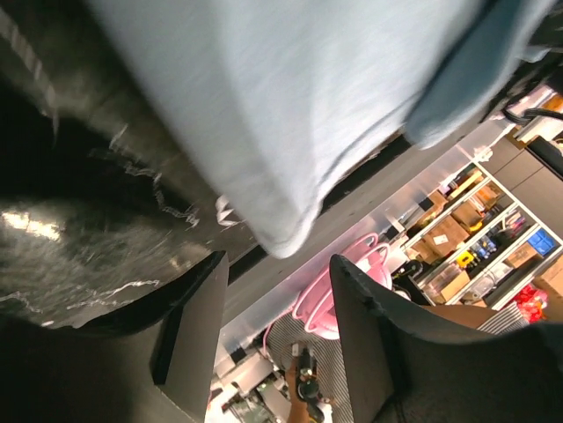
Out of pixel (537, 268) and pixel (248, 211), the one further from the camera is pixel (537, 268).
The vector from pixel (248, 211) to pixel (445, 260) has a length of 390 cm.
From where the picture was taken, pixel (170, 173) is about 10 cm away.
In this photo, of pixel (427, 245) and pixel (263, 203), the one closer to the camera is pixel (263, 203).
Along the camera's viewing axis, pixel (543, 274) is 342 cm out.
